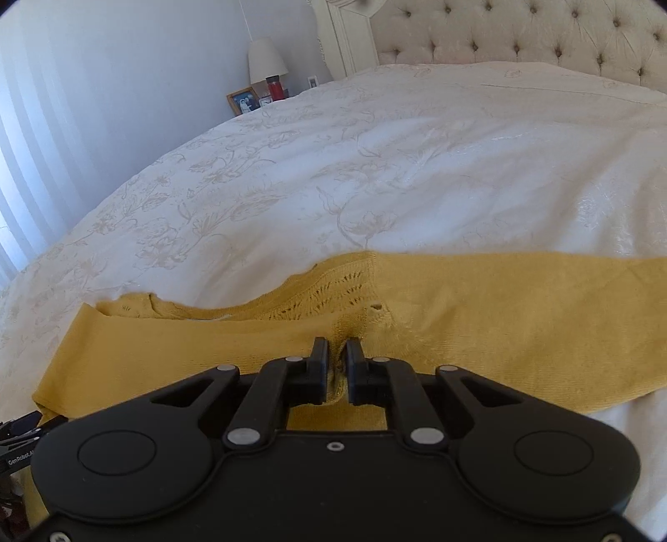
Using depth, how far is the yellow sweater at (480, 317) from the spot at pixel (519, 143)? (Unit: cm) Reply in plain English.
About 30.3 centimeters.

how far behind the spot at pixel (227, 392), depth-wise, is the yellow sweater at (480, 317)? (Unit: cm) Reply in plain English.
11.0 centimeters more distance.

Tell me if the spot at pixel (248, 23) is beyond 300 centimeters from the camera.
no

